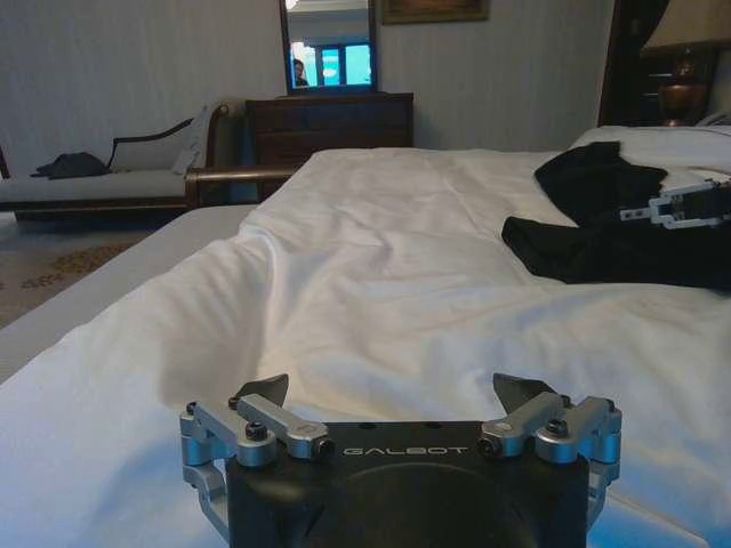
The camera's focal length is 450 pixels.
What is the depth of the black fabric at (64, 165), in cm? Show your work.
Physical size ≈ 47.6 cm
Endpoints: (36, 168), (102, 163)
Apparent size = √((102 - 36)² + (168 - 163)²) = 66 px
Distance = focal length · physical size / apparent size = 450 · 47.6 / 66 = 324.5 cm
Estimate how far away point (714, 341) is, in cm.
33.7
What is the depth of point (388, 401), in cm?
30.7
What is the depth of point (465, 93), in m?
3.503
